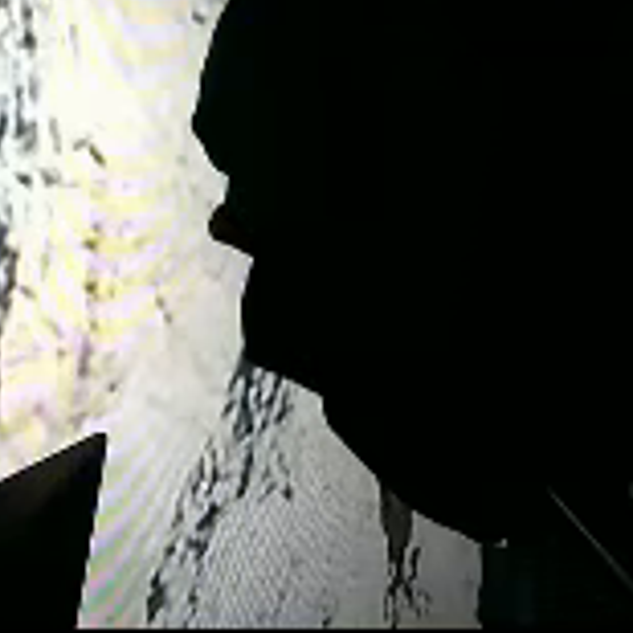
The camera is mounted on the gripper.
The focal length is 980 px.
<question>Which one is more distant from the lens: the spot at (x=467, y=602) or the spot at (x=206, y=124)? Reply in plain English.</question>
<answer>It would be the spot at (x=467, y=602).</answer>
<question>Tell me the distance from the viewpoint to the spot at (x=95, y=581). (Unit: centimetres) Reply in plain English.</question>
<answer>The spot at (x=95, y=581) sits about 23.3 cm away.</answer>
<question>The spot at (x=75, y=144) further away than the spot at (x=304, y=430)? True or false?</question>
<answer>false</answer>
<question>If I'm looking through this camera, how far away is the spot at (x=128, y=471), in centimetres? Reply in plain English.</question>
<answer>Roughly 23.2 cm from the viewpoint.</answer>
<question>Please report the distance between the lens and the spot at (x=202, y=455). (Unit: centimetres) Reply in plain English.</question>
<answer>It's roughly 24.2 cm from the lens.</answer>
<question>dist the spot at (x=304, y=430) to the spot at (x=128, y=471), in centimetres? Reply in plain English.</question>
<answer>Best guess: 4.9 cm.</answer>
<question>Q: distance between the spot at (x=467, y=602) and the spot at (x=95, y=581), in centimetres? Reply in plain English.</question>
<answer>Roughly 12.4 cm.</answer>
